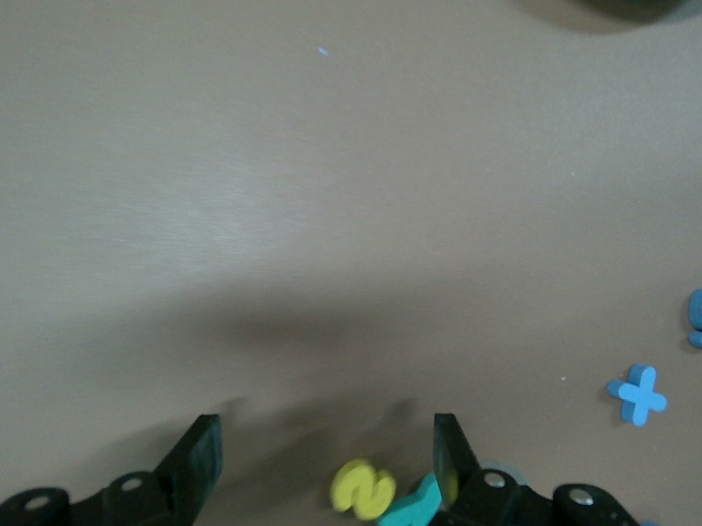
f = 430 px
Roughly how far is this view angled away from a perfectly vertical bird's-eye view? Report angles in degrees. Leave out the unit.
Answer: 13
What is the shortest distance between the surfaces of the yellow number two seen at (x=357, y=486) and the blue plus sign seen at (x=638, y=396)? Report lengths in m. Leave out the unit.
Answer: 0.119
